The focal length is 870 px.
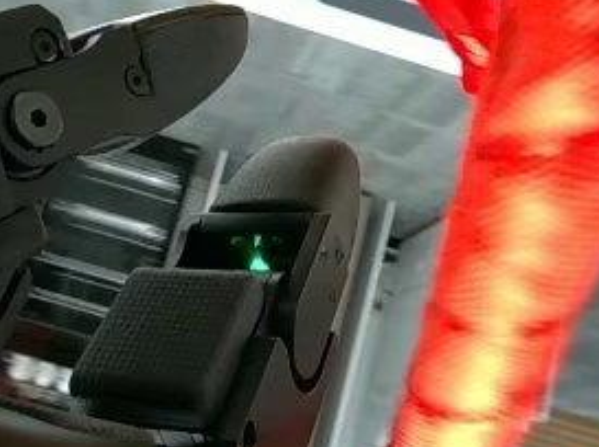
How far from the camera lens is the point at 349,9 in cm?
46.0

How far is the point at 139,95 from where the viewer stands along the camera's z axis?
0.110m

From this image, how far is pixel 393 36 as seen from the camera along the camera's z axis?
476 mm

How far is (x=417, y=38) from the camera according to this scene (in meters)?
0.473
